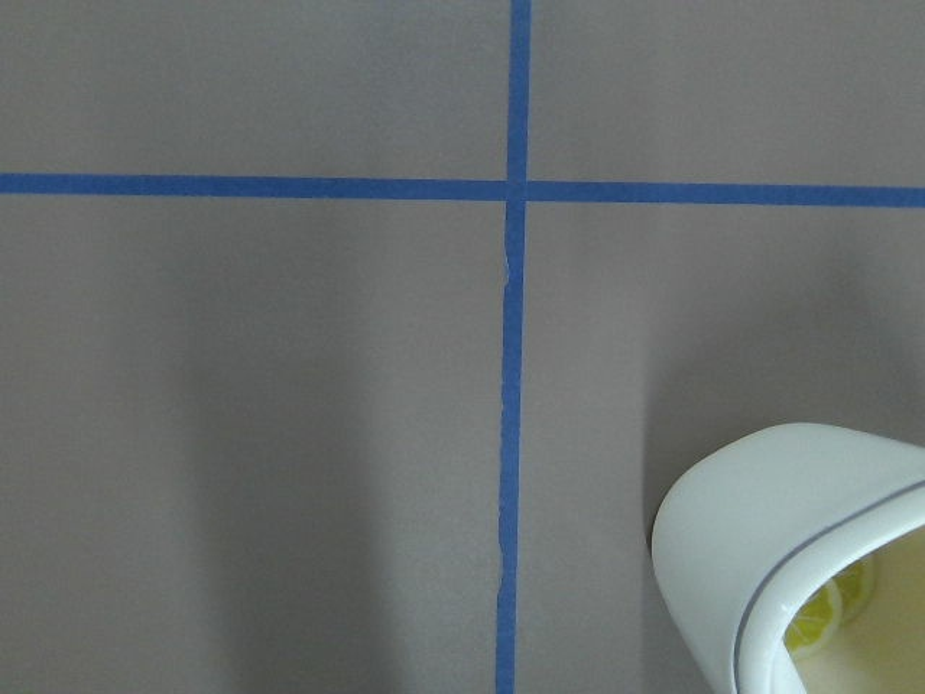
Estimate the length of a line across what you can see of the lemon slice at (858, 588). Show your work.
Actual size: about 1.8 cm
Edges: (840, 592), (874, 585)
Size in the image = sqrt((874 - 840)^2 + (592 - 585)^2) = 35 px
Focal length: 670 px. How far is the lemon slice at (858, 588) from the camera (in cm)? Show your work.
Distance from the camera = focal length * actual size / size in the image = 670 * 1.8 / 35 = 34.5 cm
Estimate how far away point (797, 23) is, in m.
0.33
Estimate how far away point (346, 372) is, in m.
0.34
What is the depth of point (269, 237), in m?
0.33
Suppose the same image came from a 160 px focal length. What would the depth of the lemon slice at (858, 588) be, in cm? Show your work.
Distance from the camera = focal length * actual size / size in the image = 160 * 1.8 / 35 = 8.2 cm
